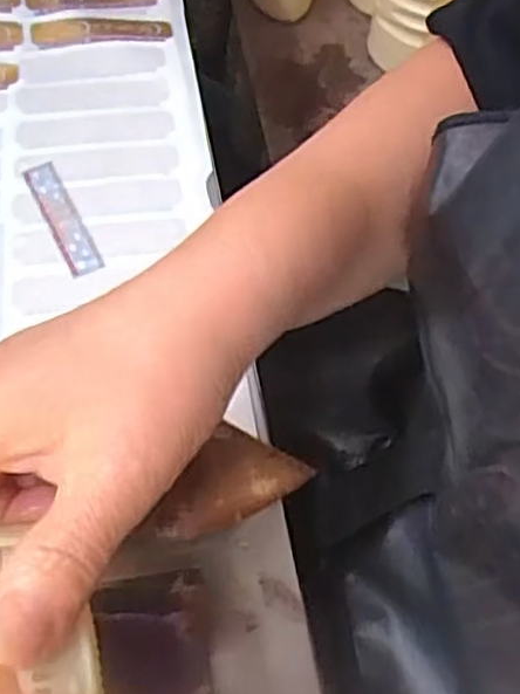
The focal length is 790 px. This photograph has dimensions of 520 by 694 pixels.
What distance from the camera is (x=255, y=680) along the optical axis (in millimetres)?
326

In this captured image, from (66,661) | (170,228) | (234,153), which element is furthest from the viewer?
(234,153)

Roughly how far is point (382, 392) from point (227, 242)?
0.630 feet

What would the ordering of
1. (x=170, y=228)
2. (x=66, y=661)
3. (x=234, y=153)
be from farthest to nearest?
(x=234, y=153)
(x=170, y=228)
(x=66, y=661)

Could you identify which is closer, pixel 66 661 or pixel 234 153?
pixel 66 661

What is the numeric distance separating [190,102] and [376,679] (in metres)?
0.33

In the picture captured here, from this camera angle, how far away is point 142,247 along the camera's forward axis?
42.2 centimetres

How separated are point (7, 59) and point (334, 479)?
325 millimetres

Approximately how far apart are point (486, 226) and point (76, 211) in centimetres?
25.6

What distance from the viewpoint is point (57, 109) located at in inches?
18.34

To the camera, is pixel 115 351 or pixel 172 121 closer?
pixel 115 351

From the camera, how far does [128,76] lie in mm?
483

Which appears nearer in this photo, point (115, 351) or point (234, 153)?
point (115, 351)

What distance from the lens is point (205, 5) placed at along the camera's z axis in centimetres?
123.5

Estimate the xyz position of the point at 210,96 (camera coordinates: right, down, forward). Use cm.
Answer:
(-6.8, -34.1, 104.4)

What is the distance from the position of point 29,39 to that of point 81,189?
0.13 metres

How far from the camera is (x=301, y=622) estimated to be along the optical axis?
0.34 meters

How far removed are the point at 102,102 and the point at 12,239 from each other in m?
0.12

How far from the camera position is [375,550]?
1.089ft

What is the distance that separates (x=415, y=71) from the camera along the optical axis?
332 mm

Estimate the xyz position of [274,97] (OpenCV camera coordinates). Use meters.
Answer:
(0.016, -0.281, 0.869)

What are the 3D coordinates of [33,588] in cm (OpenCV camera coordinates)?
(-5.8, 6.0, 20.5)

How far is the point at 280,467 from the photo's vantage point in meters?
0.26
